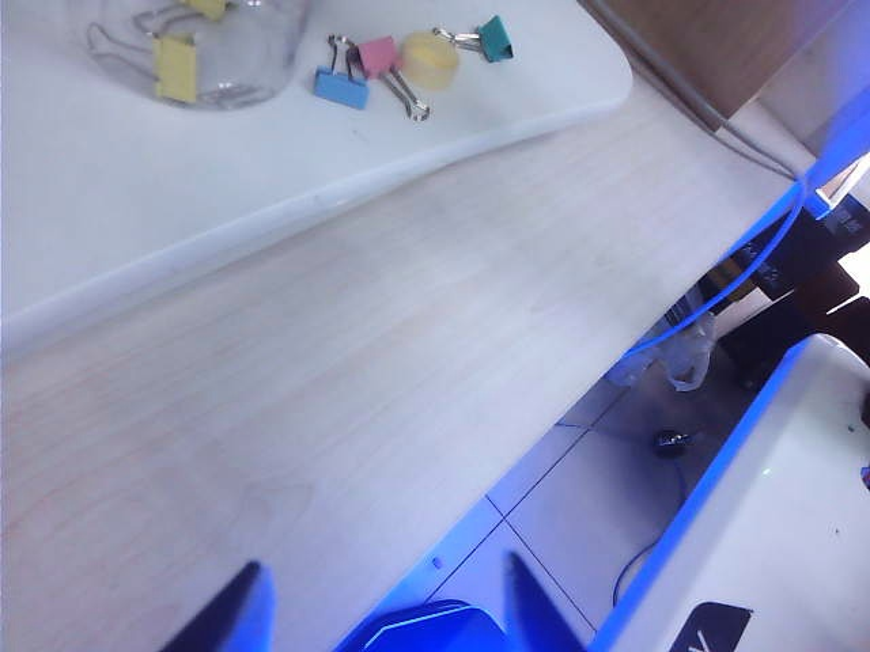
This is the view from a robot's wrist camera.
Question: Determine the left-right offset of the yellow clip located at (x=173, y=48) from the fingertips. No need to be exact. Write numbers in words.
Answer: One hundred seven millimetres to the left

Question: Determine the left-right offset of the pink clip located at (x=378, y=55) from the fingertips. No need to be exact. Write numbers in words.
Answer: Twenty-nine millimetres to the left

Question: Determine the left-right offset of the blue clip located at (x=336, y=87) from the fingertips. No need to be exact. Write numbers in words.
Answer: Forty-seven millimetres to the left

Question: How much approach distance remains between the fingertips and the yellow clip located at (x=173, y=48)? No need to be exact. Write numbers in words.
Answer: Two hundred seventeen millimetres

